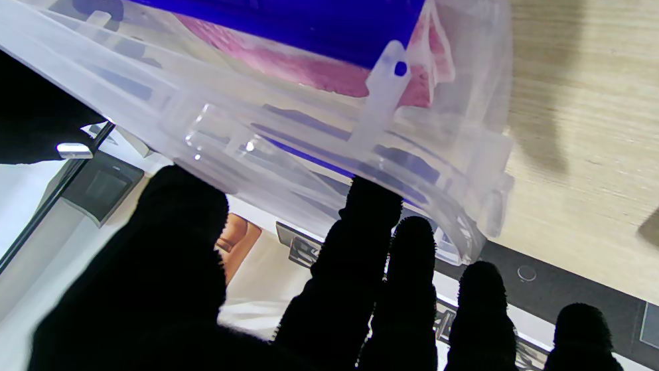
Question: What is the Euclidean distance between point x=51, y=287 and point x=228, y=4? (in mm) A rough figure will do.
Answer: around 1067 mm

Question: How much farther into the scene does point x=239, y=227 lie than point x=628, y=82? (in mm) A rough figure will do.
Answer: around 635 mm

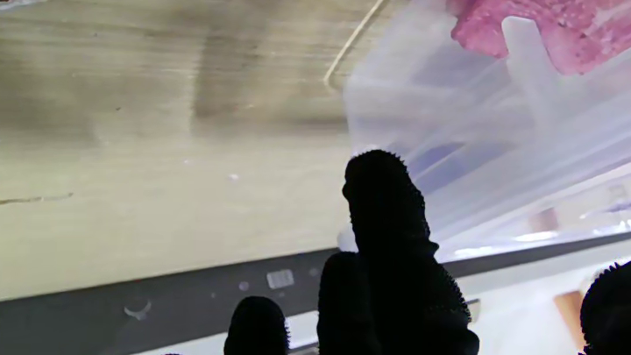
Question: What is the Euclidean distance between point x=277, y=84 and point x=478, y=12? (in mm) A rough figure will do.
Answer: around 80 mm

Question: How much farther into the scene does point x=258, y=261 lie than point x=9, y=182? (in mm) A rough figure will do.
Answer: around 292 mm

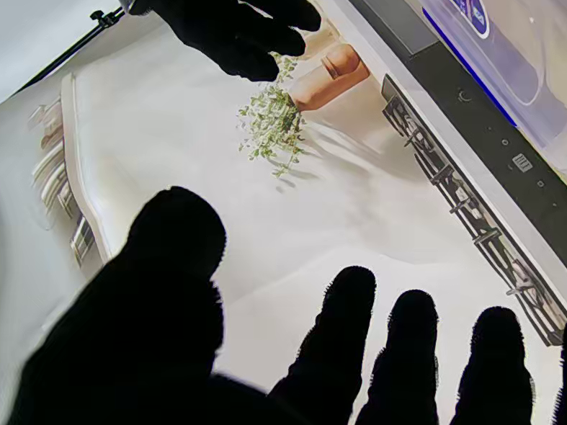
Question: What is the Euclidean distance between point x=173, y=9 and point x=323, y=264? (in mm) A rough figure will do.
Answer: around 421 mm

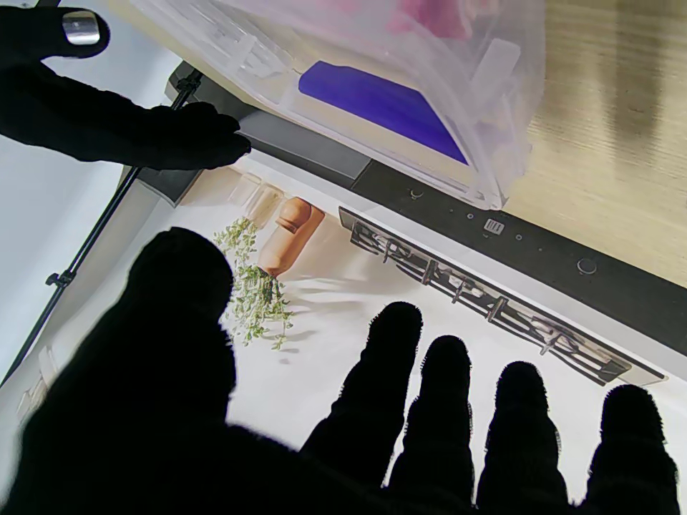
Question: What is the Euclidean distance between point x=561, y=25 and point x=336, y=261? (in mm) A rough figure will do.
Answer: around 571 mm

